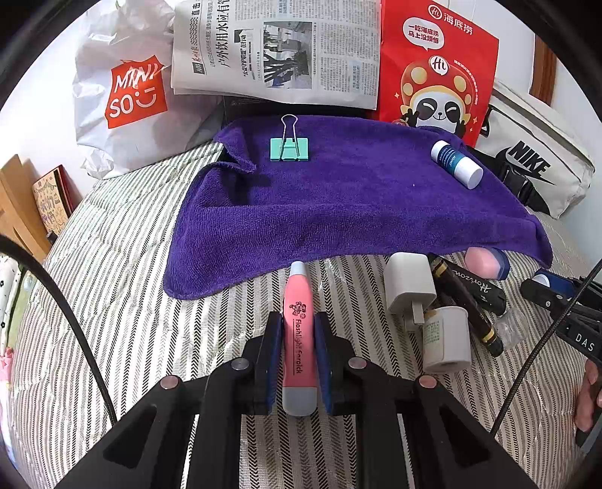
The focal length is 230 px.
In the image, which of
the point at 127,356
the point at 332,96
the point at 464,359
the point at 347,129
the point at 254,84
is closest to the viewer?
the point at 464,359

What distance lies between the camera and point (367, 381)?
67 millimetres

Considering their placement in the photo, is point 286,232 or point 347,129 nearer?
point 286,232

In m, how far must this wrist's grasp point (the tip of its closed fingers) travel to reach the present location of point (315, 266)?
0.04

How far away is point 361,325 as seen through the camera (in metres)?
0.13

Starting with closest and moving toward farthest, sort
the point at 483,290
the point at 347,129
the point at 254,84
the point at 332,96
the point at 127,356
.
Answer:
the point at 127,356
the point at 483,290
the point at 254,84
the point at 332,96
the point at 347,129

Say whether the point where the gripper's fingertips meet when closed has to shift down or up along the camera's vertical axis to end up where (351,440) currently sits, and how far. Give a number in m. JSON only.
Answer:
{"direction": "down", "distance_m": 0.052}

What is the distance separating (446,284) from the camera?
4.78 inches

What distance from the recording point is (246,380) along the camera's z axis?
0.07 meters

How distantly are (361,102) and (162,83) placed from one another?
24.8cm

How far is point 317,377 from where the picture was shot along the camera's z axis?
0.10 metres

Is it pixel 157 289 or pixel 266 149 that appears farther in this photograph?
pixel 266 149

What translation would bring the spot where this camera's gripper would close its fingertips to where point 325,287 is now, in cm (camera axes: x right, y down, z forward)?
(1.9, -1.9, 1.1)

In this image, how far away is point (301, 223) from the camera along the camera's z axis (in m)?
0.14

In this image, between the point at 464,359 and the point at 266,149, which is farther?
the point at 266,149

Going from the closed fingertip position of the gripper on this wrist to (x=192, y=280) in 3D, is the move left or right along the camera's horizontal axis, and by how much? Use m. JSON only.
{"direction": "left", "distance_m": 0.065}

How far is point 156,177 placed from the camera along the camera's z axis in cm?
23.6

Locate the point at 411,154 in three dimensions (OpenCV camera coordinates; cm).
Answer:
(16.1, -14.8, 26.9)

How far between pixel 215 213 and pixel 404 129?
29.5 centimetres

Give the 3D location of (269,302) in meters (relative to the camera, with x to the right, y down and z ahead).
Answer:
(-0.015, 0.025, 0.134)

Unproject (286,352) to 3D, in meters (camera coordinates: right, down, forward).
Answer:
(-0.005, 0.045, 0.108)

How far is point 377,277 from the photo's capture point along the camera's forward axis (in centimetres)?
14.6

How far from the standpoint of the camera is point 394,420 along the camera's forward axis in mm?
50

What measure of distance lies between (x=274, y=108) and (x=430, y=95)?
0.776ft

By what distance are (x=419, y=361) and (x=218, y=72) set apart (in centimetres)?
29.9

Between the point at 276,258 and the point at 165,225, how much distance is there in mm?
111

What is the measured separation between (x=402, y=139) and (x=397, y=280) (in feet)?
0.85
